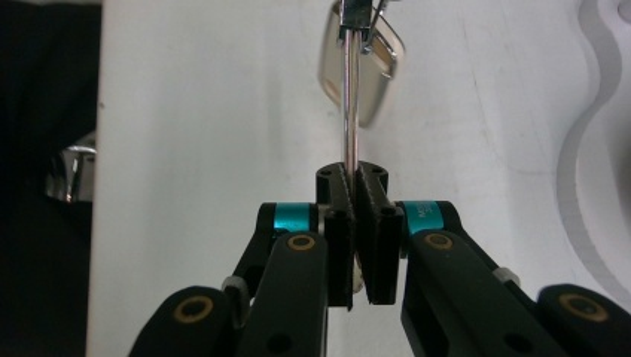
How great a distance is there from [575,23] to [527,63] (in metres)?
0.06

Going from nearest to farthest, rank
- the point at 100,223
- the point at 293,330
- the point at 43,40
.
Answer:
the point at 293,330 → the point at 100,223 → the point at 43,40

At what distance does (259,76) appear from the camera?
0.22 m

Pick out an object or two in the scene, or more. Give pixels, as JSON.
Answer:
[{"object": "thin metal ring", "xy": [347, 95]}]

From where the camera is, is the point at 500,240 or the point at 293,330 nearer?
the point at 293,330

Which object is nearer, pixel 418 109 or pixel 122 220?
pixel 122 220

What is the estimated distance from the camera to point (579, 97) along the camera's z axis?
238 mm

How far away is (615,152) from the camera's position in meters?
0.21

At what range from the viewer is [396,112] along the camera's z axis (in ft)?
0.74

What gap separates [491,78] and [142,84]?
0.25 meters

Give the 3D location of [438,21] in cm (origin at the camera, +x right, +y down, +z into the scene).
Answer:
(9.4, -11.9, 24.5)

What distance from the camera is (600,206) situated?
0.20 metres

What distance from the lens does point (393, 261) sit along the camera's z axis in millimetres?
76

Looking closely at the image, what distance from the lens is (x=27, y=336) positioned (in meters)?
0.25

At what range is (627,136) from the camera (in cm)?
21.8

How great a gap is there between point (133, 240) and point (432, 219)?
18.5 cm

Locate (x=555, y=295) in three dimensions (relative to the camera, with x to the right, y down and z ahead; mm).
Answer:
(39, 19, 52)

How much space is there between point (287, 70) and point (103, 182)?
0.458 feet
